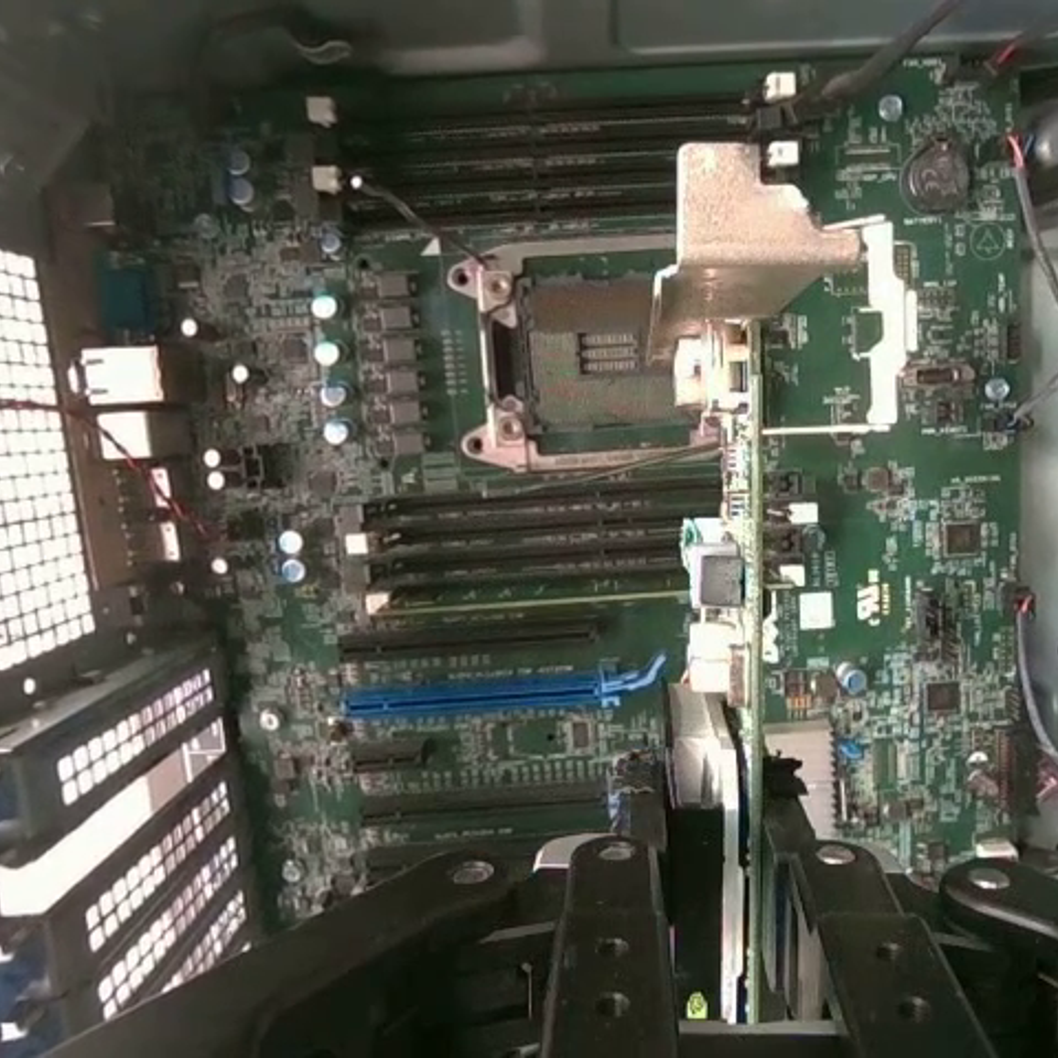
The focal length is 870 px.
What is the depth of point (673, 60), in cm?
27.7
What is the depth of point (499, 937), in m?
0.10
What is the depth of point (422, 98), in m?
0.28
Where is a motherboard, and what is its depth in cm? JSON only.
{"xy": [483, 523], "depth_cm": 29.8}
